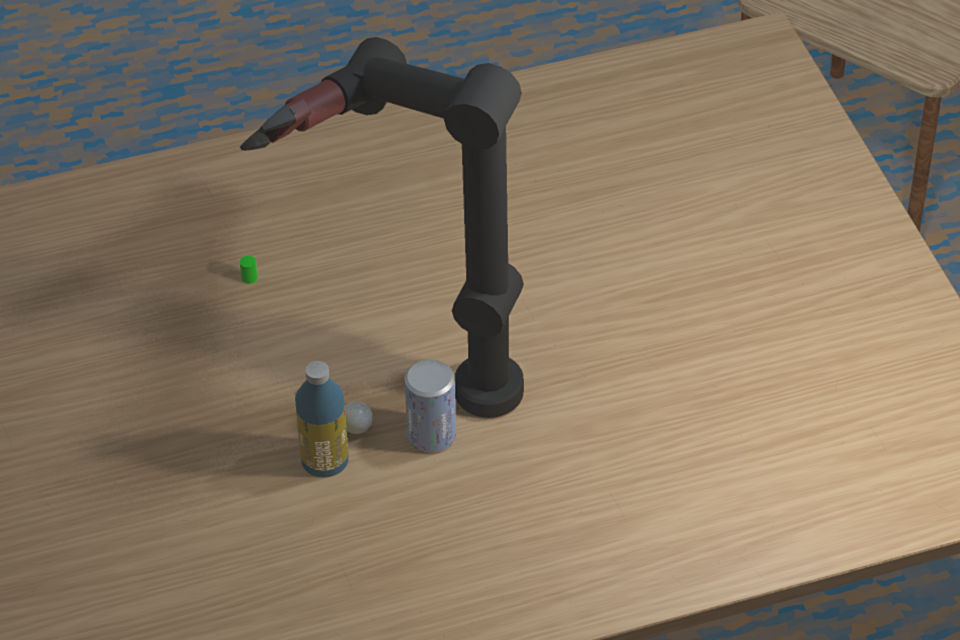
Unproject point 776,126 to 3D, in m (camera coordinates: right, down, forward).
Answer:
(0.448, -0.292, 3.884)

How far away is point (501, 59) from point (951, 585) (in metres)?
1.523

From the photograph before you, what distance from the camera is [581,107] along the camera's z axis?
3918mm

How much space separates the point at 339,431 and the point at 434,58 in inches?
76.84

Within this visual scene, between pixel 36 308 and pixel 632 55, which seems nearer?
pixel 36 308

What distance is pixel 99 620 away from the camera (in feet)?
10.750

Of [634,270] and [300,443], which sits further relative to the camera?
[634,270]

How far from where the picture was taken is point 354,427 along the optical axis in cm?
345.5

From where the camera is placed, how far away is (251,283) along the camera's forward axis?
3675 millimetres

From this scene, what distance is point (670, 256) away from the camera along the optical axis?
3702 mm

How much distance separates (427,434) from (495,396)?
0.116 m

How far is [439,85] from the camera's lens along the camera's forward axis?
3.203 meters

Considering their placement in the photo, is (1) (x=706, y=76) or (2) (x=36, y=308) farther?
(1) (x=706, y=76)

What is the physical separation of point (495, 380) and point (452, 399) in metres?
0.091

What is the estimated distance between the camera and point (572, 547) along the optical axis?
3347mm

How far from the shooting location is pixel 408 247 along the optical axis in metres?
3.720

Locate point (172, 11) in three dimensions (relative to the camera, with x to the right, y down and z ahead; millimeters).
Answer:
(-636, -638, 5316)
